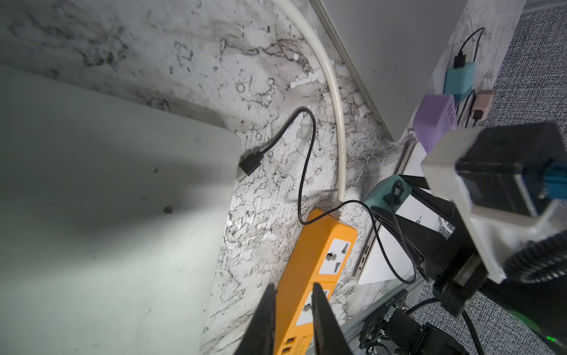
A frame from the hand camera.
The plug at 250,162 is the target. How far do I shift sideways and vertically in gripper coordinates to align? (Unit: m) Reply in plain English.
In the tool frame, pointing the fingers straight at the plug at 250,162 calls for a shift of 0.026 m to the left and 0.038 m up.
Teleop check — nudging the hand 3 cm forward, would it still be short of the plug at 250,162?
yes
